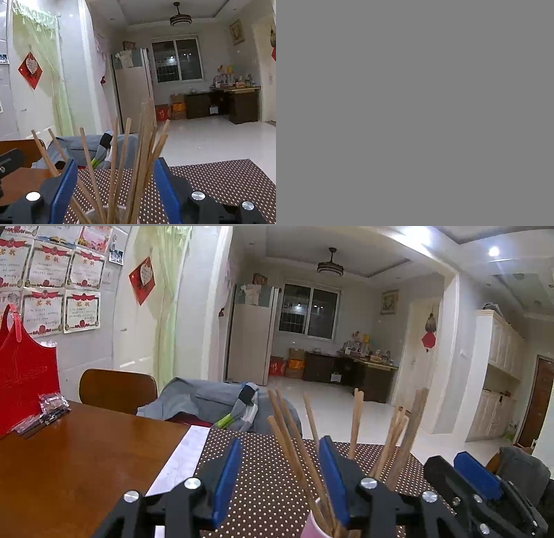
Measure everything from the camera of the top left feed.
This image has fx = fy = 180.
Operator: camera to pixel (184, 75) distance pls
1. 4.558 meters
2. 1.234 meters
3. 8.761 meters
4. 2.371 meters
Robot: 1. 4.558 meters
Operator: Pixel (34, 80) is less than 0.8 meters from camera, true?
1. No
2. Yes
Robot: 1. No
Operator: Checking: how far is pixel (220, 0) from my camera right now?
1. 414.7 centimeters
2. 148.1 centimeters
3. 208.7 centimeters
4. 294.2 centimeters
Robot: 4. 294.2 centimeters
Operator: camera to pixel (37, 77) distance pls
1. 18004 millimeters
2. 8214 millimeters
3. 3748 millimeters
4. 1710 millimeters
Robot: 4. 1710 millimeters
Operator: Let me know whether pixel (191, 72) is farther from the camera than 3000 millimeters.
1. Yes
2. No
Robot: 1. Yes
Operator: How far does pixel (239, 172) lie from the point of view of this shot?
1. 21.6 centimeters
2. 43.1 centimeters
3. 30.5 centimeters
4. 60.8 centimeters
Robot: 2. 43.1 centimeters
